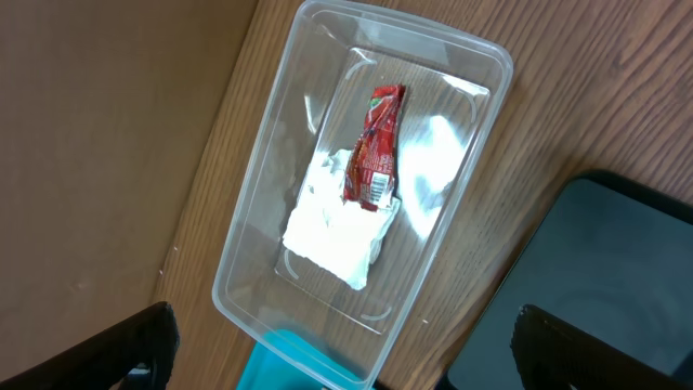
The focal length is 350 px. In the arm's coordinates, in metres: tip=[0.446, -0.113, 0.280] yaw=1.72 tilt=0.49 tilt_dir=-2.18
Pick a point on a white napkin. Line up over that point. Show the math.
White napkin: at (336, 231)
Spot straight below the gripper: (446, 203)
Gap right in the image ≈ -0.120 m
Gap up in the image ≈ -0.037 m
Image right, in the arm's axes = (cos(yaw), sin(yaw)) = (cos(1.72), sin(1.72)) = (-0.149, 0.989)
Image up, in the arm's axes = (-sin(yaw), cos(yaw)) = (-0.989, -0.149)
Move = gap right × image right + gap up × image up = -0.120 × (-0.149, 0.989) + (-0.037) × (-0.989, -0.149) = (0.054, -0.113) m
New position = tip + move = (0.446, -0.113) + (0.054, -0.113) = (0.500, -0.226) m
Length of the move = √(0.054² + (-0.113)²) = 0.125 m
Lined up to begin with (within 0.02 m)? 0.125 ≥ 0.02, so no
